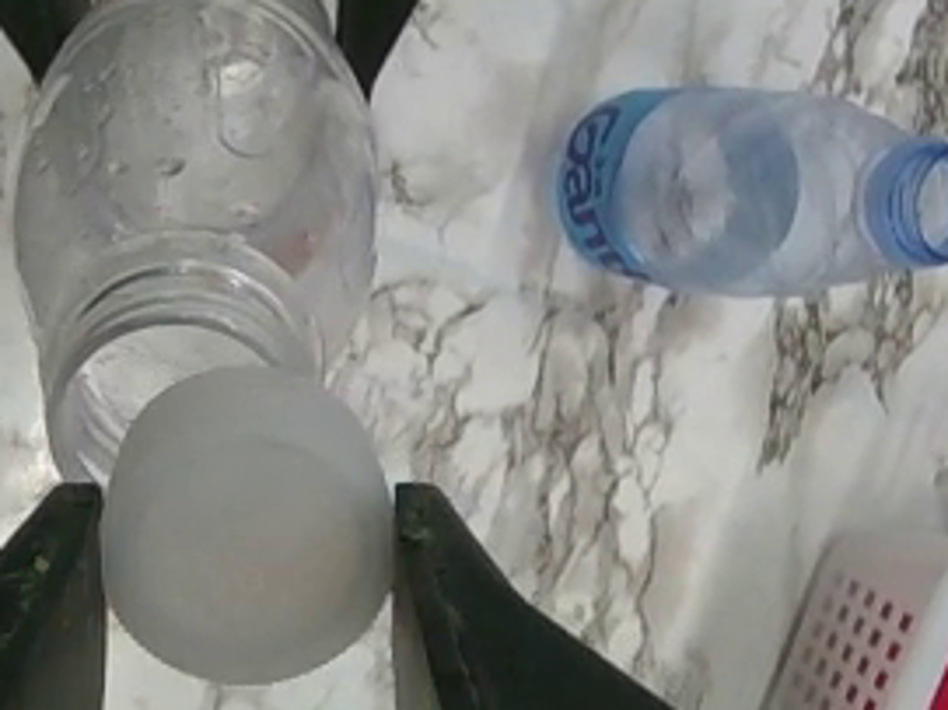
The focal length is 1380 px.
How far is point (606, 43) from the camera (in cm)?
47.3
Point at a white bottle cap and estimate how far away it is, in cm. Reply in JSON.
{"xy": [246, 505], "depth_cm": 14.2}
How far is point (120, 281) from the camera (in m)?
0.17
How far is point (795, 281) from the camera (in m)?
0.38
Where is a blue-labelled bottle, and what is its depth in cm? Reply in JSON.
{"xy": [764, 190], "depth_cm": 36.5}
